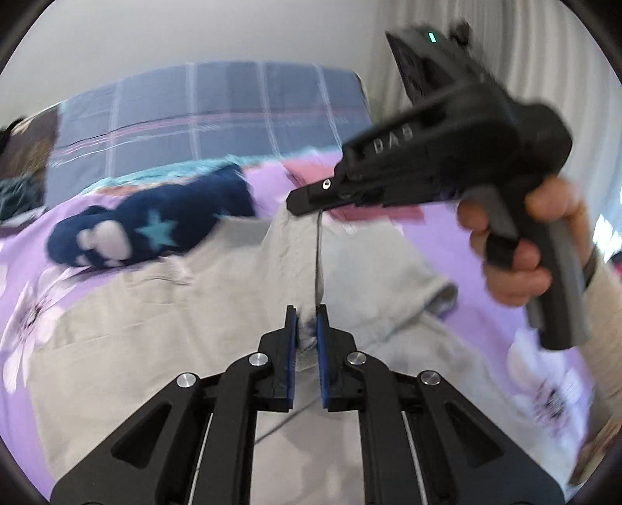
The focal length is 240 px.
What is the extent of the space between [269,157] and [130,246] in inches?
27.73

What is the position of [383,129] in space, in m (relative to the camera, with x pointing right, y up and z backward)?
(0.034, 0.056, -0.096)

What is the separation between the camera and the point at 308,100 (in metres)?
0.950

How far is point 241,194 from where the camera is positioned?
30.1 centimetres

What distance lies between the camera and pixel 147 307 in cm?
21.2

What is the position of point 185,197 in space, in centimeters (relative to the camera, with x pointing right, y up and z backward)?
(-15.9, 7.2, -27.4)

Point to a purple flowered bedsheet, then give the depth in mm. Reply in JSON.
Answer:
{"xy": [459, 241], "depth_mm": 384}

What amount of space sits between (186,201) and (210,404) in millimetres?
268

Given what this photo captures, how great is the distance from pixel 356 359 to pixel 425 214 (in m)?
0.483

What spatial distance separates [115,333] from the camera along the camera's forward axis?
17.9 centimetres

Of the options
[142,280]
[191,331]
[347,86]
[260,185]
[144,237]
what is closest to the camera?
[191,331]

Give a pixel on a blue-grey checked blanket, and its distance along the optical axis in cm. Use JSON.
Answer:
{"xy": [210, 113], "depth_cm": 73.2}

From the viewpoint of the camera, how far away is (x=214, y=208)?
28.5cm

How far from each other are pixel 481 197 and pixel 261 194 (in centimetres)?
43.7

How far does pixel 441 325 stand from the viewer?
9.16 inches

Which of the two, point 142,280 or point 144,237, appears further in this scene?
point 144,237

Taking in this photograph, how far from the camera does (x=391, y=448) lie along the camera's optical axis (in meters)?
0.043

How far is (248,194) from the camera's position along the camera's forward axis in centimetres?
30.9

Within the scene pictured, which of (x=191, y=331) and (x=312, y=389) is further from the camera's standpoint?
(x=191, y=331)

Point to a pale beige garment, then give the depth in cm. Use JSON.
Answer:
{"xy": [163, 323], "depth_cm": 20.4}
